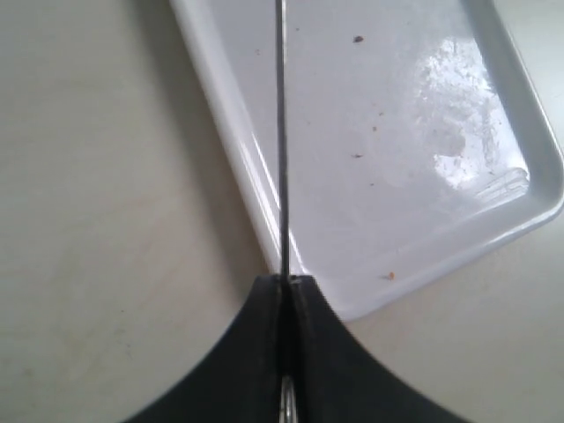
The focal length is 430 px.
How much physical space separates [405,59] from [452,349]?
15.2cm

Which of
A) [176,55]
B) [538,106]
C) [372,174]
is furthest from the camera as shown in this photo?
[538,106]

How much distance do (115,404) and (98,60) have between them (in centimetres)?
13.5

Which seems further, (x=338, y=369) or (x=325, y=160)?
(x=325, y=160)

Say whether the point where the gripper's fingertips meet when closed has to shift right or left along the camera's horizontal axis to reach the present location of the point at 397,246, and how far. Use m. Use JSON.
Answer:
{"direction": "right", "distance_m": 0.056}

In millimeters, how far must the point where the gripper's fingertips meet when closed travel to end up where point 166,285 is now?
72

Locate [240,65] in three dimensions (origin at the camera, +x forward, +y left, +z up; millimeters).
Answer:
(203, 19, 59)

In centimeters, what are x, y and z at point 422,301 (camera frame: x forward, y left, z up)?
(21.5, -7.0, -5.4)

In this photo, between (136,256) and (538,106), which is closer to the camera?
(136,256)

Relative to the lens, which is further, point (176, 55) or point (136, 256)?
point (176, 55)

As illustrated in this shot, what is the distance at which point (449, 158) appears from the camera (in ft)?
0.775

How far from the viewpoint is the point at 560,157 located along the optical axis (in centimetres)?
25.4

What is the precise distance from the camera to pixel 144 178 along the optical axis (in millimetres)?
179

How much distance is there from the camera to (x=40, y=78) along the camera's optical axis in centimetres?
17.3

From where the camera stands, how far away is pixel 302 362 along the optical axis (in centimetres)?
7.7

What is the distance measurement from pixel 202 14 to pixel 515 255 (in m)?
0.206

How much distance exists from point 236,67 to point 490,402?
0.205 meters

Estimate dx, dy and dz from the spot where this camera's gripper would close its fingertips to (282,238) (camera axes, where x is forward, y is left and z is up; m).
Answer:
(0.073, 0.001, 0.011)

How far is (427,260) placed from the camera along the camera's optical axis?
0.709 ft

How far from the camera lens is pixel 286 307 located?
103 millimetres

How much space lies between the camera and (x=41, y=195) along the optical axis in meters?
0.165

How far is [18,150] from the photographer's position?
165 millimetres

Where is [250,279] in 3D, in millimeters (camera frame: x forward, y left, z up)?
(187, 13, -38)

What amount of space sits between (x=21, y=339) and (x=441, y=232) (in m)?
0.190

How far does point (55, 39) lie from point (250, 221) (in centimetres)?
10.9

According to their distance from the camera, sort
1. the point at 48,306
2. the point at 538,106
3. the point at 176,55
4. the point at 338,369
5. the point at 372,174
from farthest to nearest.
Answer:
1. the point at 538,106
2. the point at 372,174
3. the point at 176,55
4. the point at 48,306
5. the point at 338,369

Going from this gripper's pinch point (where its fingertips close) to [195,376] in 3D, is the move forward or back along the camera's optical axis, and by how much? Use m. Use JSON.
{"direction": "back", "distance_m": 0.049}
